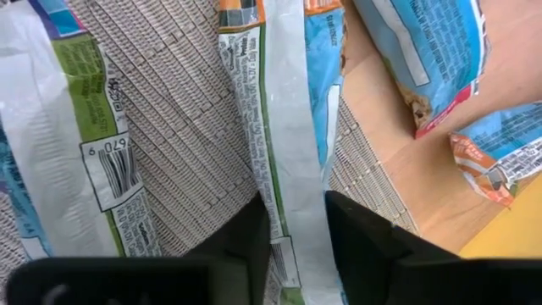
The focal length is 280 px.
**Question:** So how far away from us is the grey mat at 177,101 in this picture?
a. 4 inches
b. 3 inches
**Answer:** a

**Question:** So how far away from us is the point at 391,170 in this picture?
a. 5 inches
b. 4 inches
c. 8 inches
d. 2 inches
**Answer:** a

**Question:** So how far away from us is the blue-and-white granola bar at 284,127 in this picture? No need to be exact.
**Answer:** 3 inches

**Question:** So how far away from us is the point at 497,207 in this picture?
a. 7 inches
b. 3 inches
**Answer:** a

